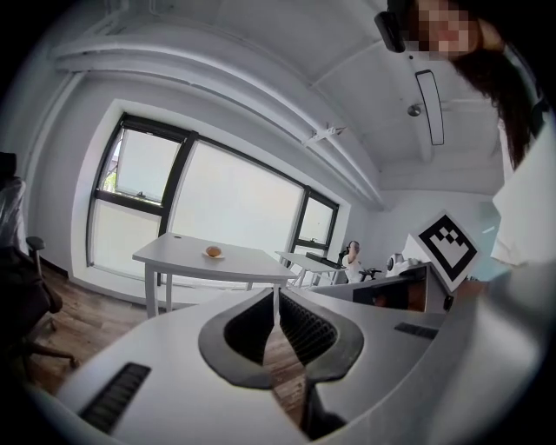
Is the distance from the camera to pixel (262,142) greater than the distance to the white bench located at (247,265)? Yes
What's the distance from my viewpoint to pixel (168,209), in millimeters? 1080
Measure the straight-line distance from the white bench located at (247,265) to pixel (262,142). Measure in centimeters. 120
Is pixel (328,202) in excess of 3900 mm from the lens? No
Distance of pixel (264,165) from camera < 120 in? Yes
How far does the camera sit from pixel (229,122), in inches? 41
